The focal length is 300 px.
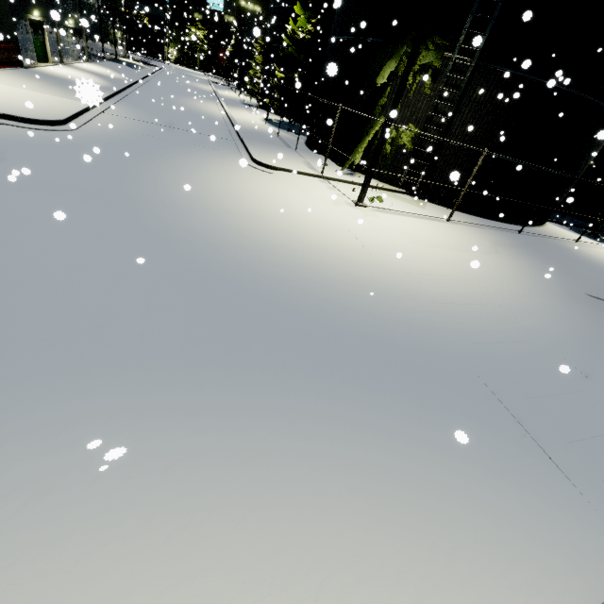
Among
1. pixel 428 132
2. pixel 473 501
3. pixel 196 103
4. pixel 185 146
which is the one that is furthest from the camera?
pixel 196 103

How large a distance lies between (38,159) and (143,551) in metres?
10.8

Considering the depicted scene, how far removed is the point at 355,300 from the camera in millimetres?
6750

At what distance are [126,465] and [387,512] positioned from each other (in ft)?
9.24

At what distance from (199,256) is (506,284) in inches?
371

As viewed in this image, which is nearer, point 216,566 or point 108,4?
point 216,566

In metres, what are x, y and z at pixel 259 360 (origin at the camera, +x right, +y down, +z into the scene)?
(-0.66, 0.90, 4.62)

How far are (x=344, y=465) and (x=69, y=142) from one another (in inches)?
521

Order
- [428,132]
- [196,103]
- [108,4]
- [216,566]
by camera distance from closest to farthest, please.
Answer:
[216,566], [428,132], [196,103], [108,4]

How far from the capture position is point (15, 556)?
2391 mm

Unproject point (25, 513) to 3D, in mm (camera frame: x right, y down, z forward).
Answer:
(-2378, 1825, 2602)

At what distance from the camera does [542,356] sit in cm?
678

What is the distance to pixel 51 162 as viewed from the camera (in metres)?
8.71

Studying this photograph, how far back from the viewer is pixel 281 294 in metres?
6.19

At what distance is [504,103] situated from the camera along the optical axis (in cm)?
1373

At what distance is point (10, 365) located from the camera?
361 centimetres

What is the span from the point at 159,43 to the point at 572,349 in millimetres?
90902

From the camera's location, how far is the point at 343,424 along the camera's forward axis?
4.10 m

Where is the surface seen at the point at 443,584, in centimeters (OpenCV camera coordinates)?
(137, 274, 293)

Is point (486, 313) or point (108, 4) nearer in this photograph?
point (486, 313)

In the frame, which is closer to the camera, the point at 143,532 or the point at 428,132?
the point at 143,532

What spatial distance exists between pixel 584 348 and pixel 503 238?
8.19m

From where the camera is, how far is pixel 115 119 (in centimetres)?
1475
